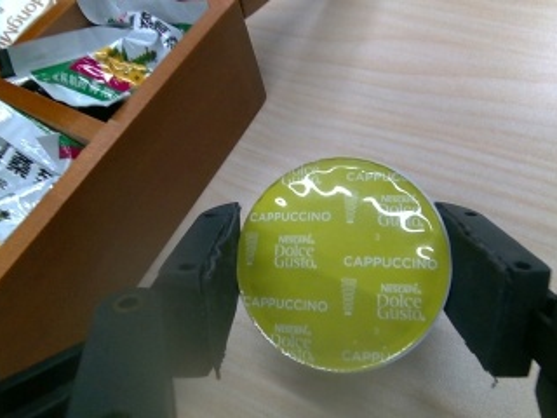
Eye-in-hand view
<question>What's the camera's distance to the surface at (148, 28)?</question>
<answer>Approximately 5.7 inches.</answer>
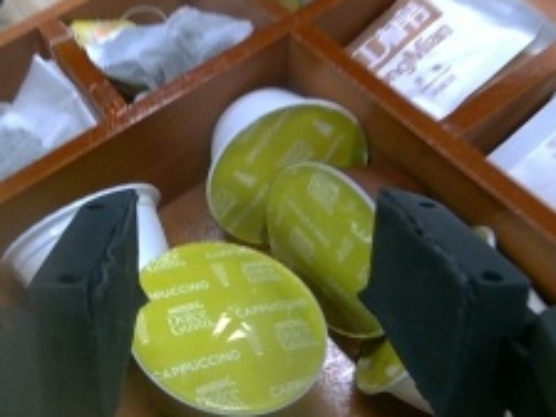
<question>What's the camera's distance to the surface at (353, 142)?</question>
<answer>Approximately 6.9 inches.</answer>
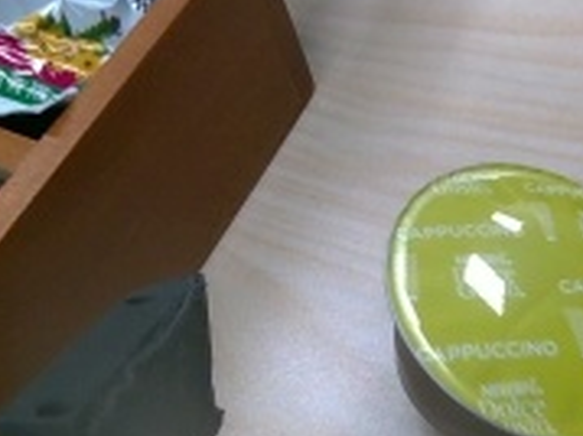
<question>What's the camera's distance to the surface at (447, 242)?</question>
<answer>Approximately 4.3 inches.</answer>
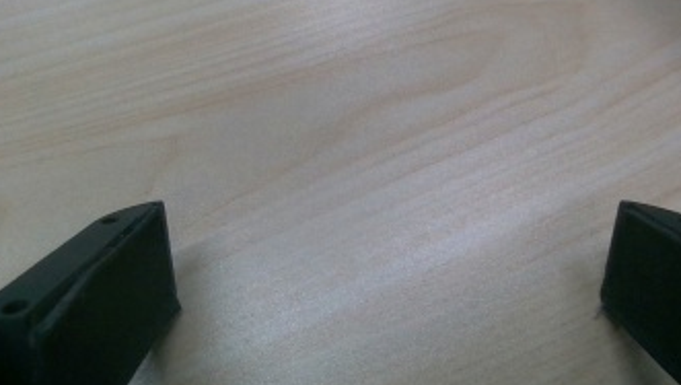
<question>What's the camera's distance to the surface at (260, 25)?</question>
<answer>Approximately 5.6 inches.</answer>
